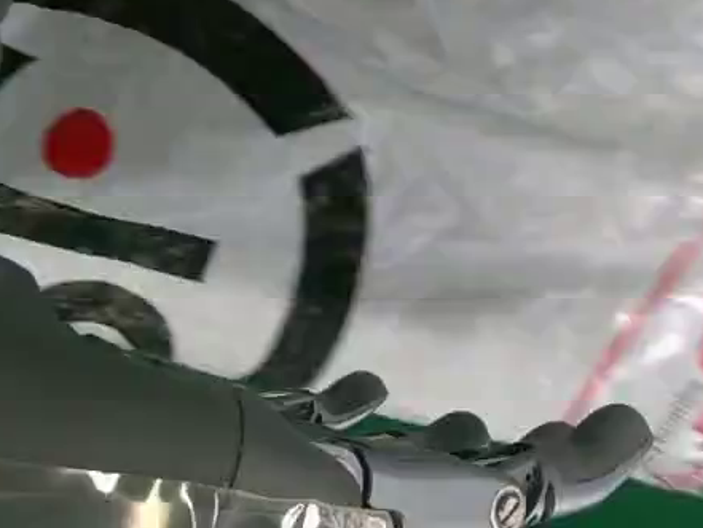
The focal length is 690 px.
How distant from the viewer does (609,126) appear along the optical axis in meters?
0.25

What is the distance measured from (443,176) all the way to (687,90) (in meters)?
0.10

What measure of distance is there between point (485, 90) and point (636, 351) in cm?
12.1

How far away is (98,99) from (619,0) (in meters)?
0.18

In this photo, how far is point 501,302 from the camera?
26.2 centimetres

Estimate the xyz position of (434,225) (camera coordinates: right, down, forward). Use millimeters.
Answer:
(32, -14, 256)

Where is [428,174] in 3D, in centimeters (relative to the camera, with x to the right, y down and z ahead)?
(2.9, -3.3, 25.1)

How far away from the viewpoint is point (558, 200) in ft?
0.83

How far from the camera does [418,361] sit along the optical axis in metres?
0.27

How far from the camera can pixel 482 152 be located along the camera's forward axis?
24.9 centimetres

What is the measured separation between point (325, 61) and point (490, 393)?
13.8cm

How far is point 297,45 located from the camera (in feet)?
0.78

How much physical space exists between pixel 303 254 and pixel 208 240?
0.03 metres

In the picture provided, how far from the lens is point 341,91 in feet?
0.80

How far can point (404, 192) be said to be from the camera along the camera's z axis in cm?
25.3

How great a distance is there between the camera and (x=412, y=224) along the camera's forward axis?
0.840ft

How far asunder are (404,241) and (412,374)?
5.1 cm

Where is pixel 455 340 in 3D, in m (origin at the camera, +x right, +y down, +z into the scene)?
(0.041, 0.029, 0.264)
